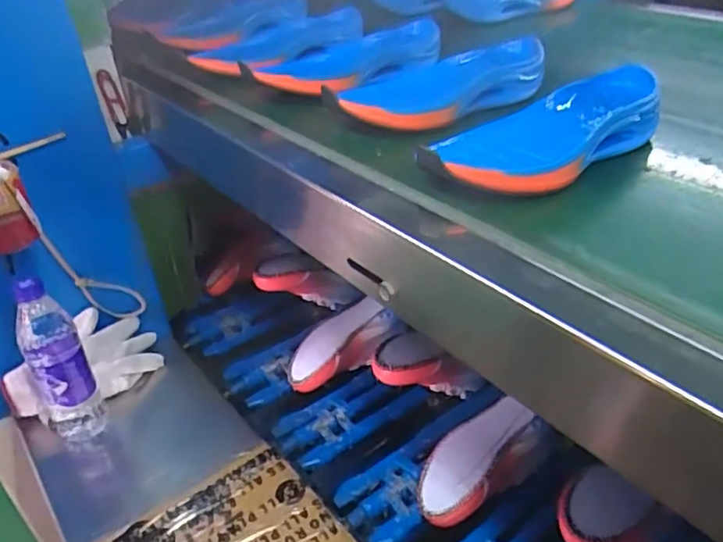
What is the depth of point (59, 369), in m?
0.716
